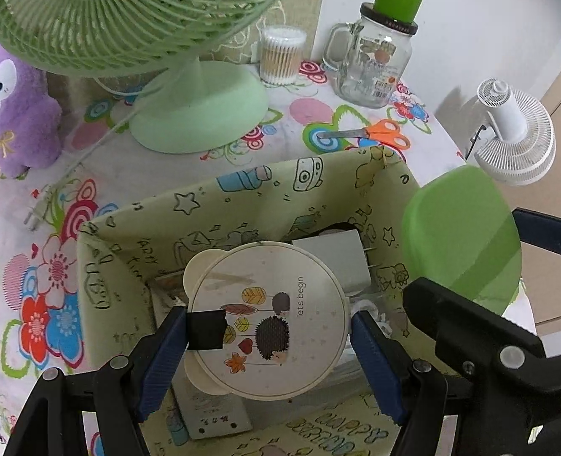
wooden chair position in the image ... not in view
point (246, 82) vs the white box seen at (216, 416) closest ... the white box seen at (216, 416)
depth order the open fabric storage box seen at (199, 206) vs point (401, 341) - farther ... point (401, 341)
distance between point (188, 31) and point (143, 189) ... 159 millimeters
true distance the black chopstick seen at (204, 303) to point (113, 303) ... not in frame
